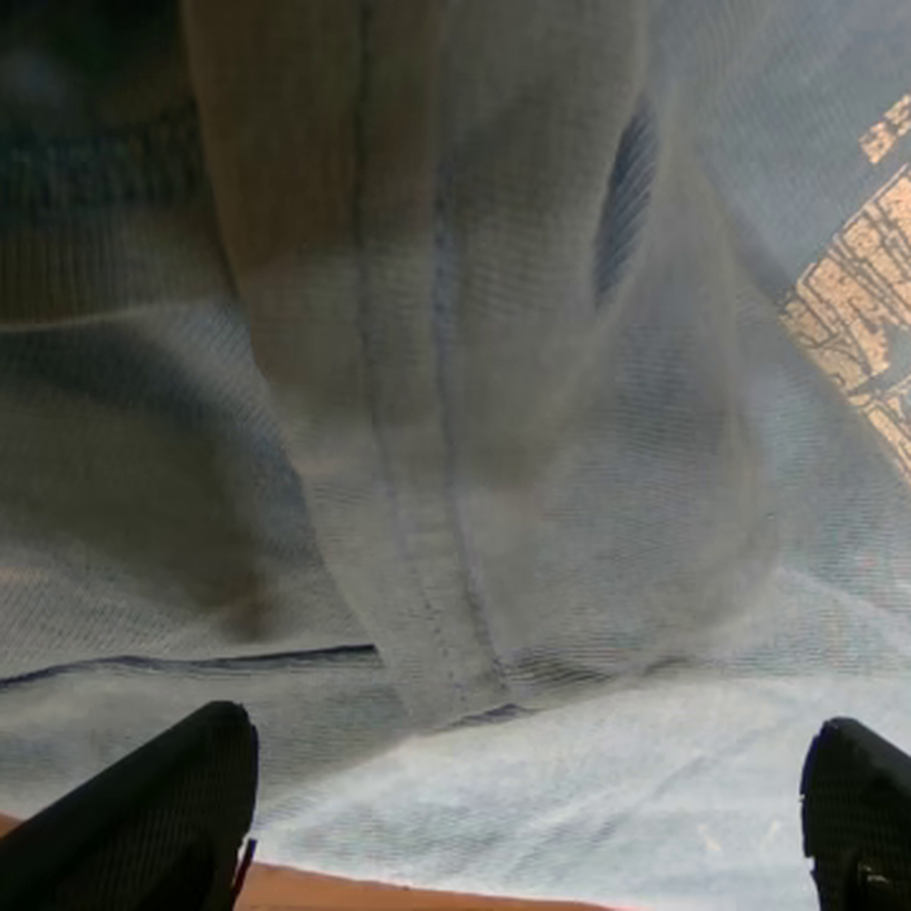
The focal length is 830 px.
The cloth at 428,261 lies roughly 5.9 centimeters from the fingertips.
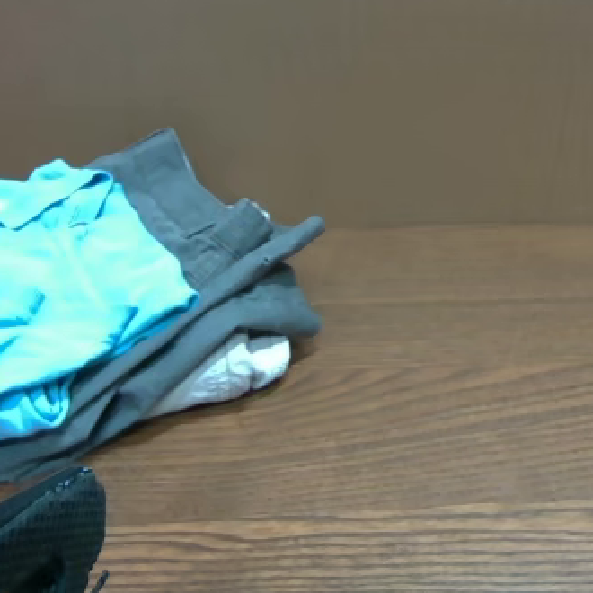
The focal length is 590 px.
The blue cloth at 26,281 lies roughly 32.0 centimeters from the fingertips.
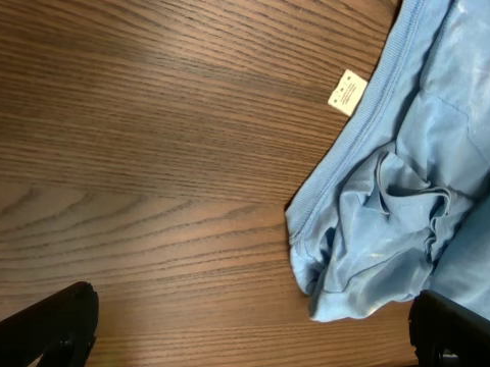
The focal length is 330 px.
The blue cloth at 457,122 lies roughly 22.8 centimeters from the fingertips.
